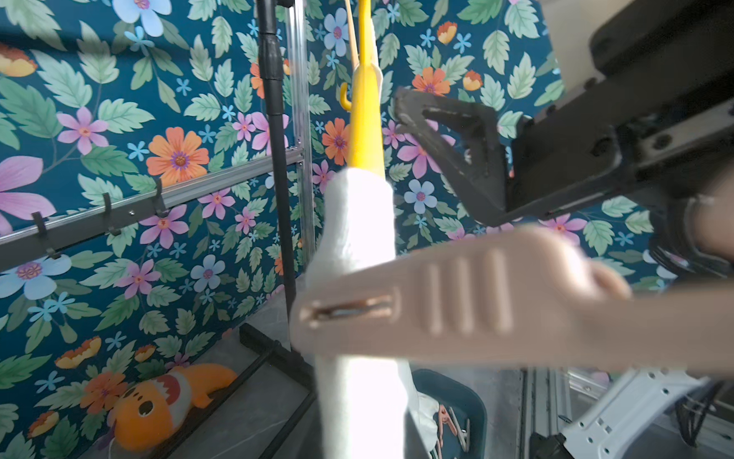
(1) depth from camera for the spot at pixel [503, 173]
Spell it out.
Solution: sixteen centimetres
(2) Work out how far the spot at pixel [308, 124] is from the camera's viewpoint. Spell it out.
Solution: seventy-eight centimetres
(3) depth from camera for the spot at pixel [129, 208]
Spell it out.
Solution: forty-six centimetres
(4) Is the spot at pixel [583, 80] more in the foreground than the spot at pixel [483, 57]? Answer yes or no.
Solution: yes
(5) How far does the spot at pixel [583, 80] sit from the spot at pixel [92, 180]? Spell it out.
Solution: sixty-one centimetres
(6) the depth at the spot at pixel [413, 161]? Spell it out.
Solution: sixty-eight centimetres
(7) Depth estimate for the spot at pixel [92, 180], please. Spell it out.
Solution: forty-three centimetres
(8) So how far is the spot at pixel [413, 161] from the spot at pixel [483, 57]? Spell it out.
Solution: twenty-four centimetres
